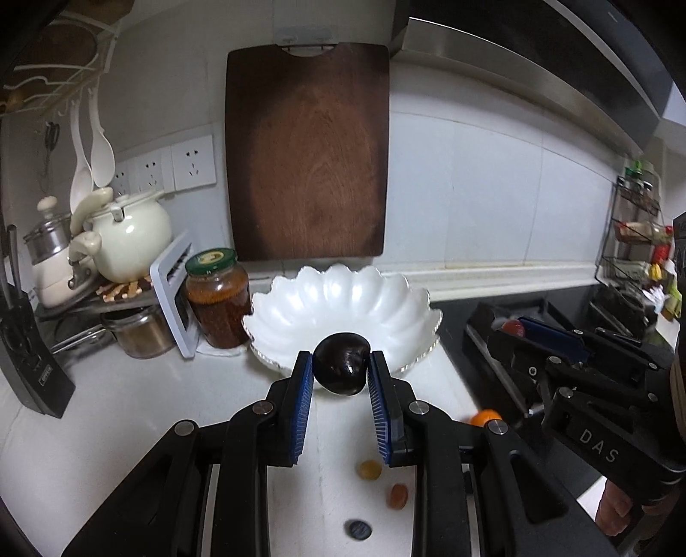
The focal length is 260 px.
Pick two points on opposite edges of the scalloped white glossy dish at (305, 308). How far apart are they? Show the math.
Actual span ≈ 27.9 cm
Edges: (242, 320), (440, 320)
Apparent span = 440 - 242 = 198 px
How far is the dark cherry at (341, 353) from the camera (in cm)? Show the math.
Actual span ≈ 2.8 cm
Edges: (337, 393), (344, 332)
Apparent span = √((344 - 337)² + (393 - 332)²) = 61 px
Distance from the camera = focal length · actual span / apparent span = 260 · 2.8 / 61 = 11.9 cm
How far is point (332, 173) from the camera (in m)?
0.40
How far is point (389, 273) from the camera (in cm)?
53.3
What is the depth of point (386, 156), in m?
0.39
